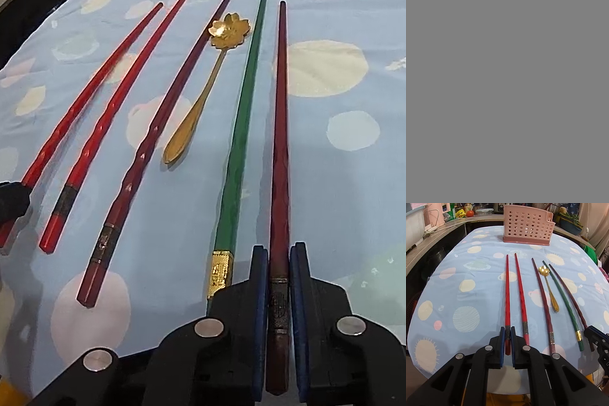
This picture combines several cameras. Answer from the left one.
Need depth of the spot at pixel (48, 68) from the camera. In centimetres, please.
Around 30.0 cm.
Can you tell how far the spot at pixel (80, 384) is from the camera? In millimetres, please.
Around 62 mm.
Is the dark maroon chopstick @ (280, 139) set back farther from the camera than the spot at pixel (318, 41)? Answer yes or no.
No.
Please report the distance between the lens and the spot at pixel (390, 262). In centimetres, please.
Around 11.9 cm.
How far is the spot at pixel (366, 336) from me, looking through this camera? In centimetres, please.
Around 6.6 cm.
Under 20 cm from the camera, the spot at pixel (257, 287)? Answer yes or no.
Yes.
